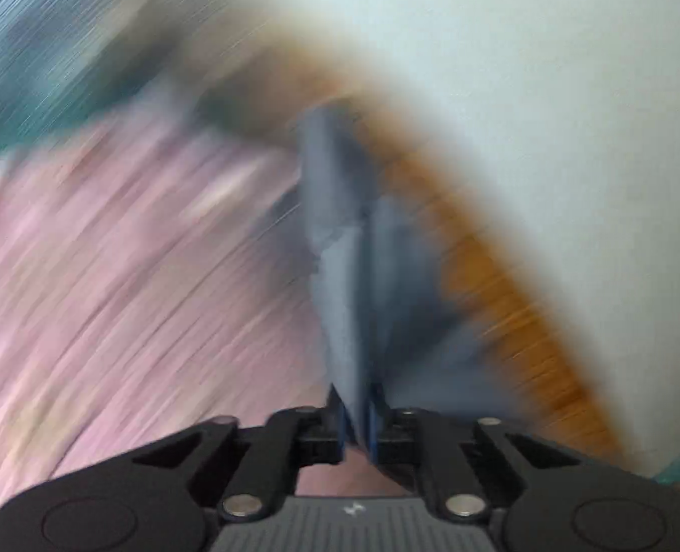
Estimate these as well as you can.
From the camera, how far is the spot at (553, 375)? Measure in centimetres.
The depth is 73.7 cm.
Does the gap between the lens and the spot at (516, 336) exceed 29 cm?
yes
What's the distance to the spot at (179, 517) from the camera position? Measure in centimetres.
Depth: 4.9 cm.
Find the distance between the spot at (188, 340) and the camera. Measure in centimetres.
Around 28.5 cm.
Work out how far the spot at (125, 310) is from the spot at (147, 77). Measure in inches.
12.9 in or so.
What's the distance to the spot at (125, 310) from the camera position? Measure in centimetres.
I'd say 25.8 cm.
